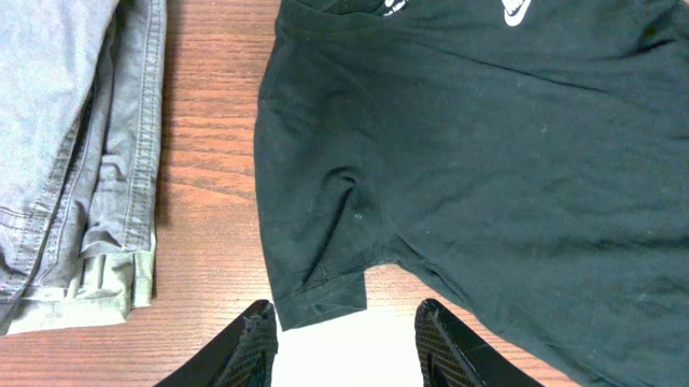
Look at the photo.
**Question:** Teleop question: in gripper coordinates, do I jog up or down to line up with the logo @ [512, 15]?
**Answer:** up

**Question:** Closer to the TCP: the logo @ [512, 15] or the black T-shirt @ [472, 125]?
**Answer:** the black T-shirt

